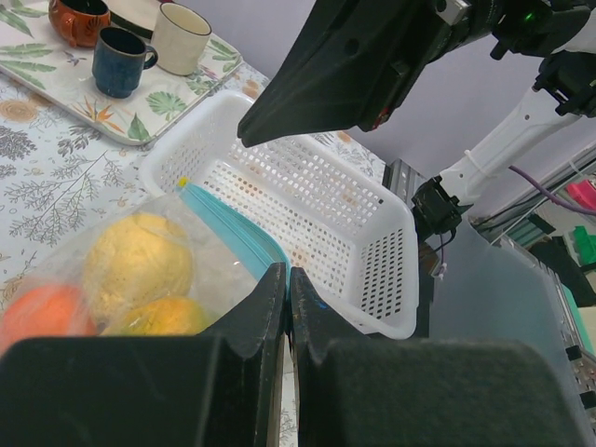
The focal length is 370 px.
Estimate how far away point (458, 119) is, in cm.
83.1
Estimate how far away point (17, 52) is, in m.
0.498
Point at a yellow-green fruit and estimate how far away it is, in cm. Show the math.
Pixel: (140, 263)
Edges: (83, 280), (187, 245)
Apparent span = sqrt((187 - 83)**2 + (280 - 245)**2) = 110 px
Physical span ~ 6.9 cm
Distance = focal length * physical span / apparent span = 370 * 6.9 / 110 = 23.2 cm
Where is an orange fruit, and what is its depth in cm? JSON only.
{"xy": [50, 311], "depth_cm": 23.2}
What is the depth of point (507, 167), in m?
0.542
